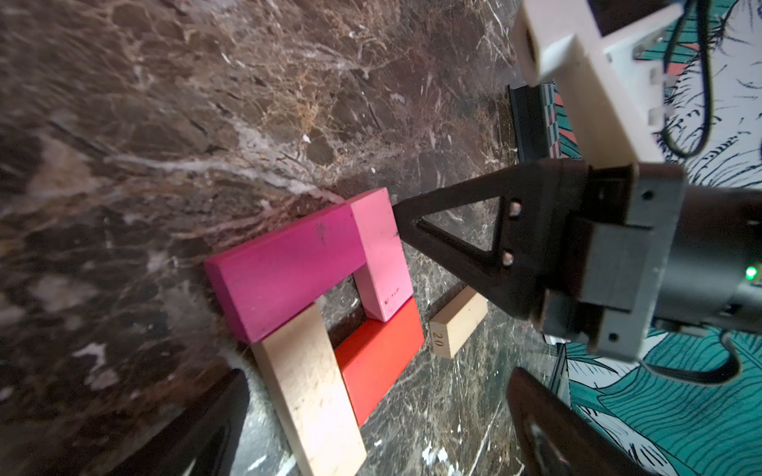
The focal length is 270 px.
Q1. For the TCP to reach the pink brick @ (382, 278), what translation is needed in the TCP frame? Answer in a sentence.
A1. That's 0.004 meters right, 0.006 meters up and 0.050 meters forward.

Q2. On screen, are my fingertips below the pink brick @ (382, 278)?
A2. Yes.

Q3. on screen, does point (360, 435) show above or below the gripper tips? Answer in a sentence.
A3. Point (360, 435) appears below the gripper tips in the photo.

